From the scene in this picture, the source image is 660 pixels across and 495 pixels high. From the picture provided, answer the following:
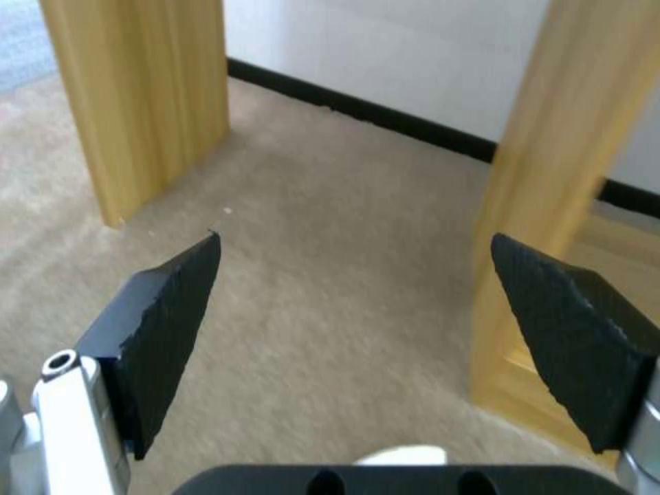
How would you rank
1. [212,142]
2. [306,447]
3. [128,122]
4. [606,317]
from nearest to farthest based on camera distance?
[606,317] → [306,447] → [128,122] → [212,142]

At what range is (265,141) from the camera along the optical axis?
0.949 meters

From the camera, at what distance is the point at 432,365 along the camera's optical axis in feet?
1.816

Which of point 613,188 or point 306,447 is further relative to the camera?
point 613,188

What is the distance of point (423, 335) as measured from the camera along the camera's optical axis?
58.9cm

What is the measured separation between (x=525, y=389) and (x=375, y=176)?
21.60 inches

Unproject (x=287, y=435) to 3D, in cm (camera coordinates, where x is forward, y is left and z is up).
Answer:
(45.6, 6.1, -19.5)

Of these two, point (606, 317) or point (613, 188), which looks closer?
point (606, 317)

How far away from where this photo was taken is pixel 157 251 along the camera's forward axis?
0.631m

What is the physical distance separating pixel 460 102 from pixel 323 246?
0.570m

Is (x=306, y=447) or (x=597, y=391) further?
(x=306, y=447)

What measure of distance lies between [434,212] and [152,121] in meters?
0.671

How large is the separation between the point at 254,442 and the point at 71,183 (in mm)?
629

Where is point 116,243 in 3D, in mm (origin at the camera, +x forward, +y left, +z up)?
(630, 410, 3)

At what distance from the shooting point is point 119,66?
0.607 metres

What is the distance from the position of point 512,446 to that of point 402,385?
168 mm

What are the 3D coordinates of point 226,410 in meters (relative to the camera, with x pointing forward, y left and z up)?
(0.466, 0.147, -0.173)

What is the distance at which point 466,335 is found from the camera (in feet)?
1.967

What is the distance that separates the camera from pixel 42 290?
1.786 ft

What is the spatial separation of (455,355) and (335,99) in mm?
748

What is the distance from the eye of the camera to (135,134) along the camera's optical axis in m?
0.681

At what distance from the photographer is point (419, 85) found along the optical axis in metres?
0.985

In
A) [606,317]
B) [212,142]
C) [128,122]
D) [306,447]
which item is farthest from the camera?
[212,142]
